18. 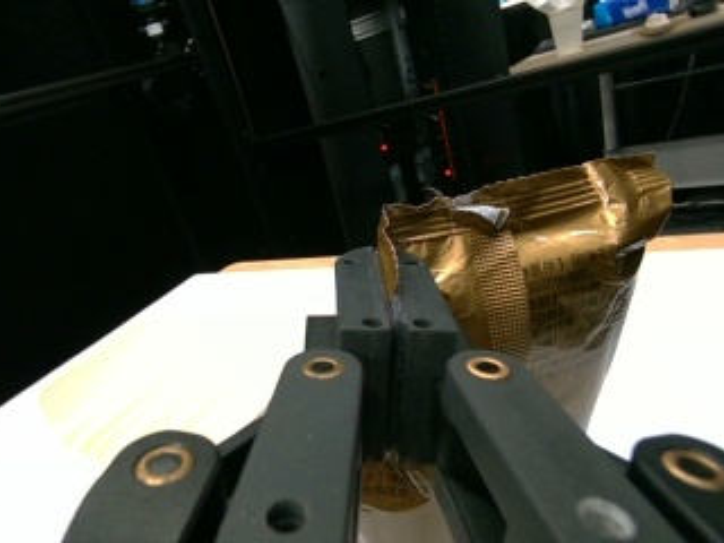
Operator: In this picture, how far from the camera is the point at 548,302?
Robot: around 127 millimeters
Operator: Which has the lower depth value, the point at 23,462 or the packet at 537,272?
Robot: the packet at 537,272
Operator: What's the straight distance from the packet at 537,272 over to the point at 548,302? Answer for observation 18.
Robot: around 9 millimeters
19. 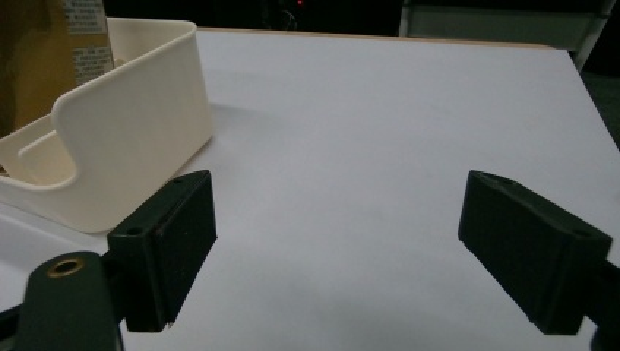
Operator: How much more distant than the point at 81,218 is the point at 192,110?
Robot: around 51 millimeters
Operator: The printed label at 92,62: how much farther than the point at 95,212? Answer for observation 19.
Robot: around 41 millimeters
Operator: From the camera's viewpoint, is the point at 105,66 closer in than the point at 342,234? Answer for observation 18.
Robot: yes
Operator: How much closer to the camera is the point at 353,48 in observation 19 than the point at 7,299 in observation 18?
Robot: 676 millimeters
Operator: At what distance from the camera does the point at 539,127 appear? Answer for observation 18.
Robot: around 1798 millimeters
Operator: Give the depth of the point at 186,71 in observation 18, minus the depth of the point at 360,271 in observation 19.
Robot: 1288 millimeters
